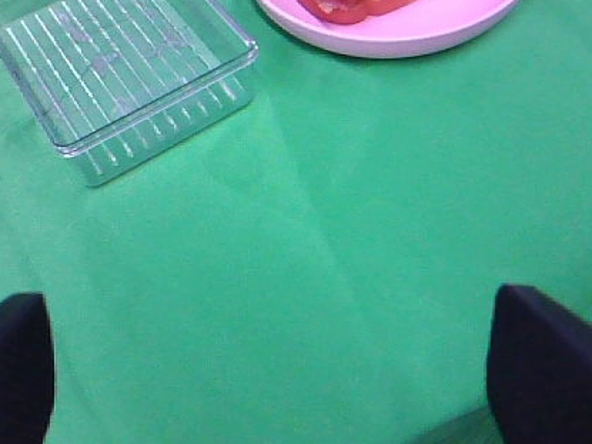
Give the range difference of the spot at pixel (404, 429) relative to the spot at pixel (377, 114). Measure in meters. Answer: -0.10 m
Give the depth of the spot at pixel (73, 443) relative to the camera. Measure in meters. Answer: 0.35 m
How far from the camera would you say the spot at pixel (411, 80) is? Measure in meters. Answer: 0.46 m
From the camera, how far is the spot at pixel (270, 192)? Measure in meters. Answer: 0.42 m
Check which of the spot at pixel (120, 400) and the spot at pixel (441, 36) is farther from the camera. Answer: the spot at pixel (441, 36)
